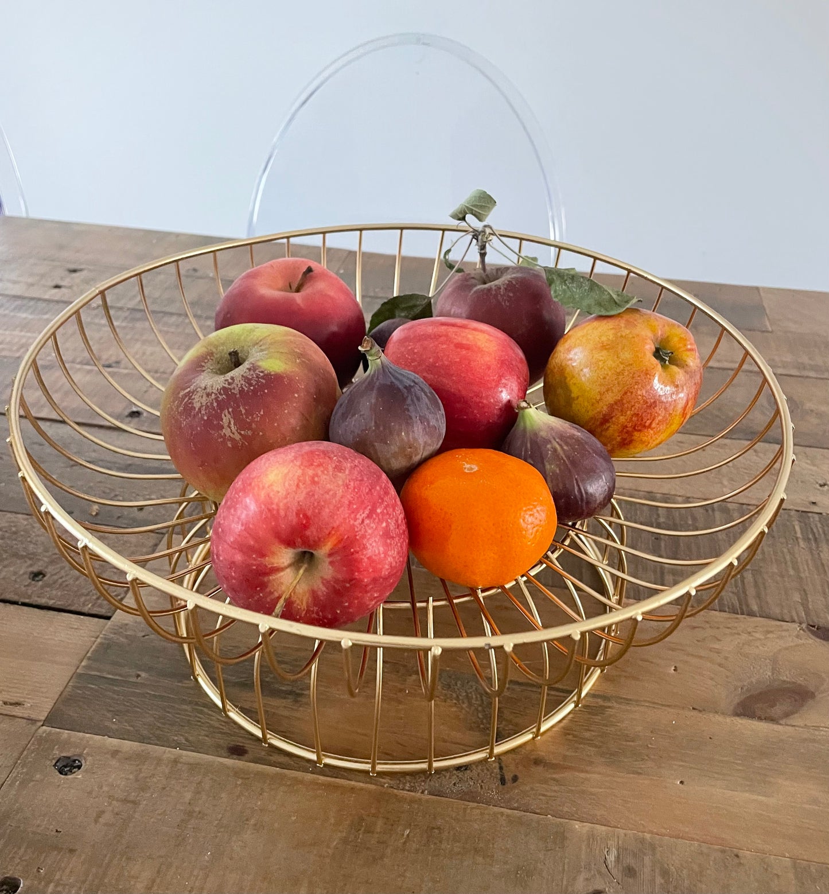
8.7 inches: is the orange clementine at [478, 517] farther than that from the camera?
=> Yes
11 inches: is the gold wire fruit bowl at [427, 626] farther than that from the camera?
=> Yes
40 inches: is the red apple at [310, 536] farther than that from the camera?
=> No
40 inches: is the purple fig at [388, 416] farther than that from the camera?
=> No
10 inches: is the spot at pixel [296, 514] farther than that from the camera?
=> Yes
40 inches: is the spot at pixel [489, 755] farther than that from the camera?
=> No
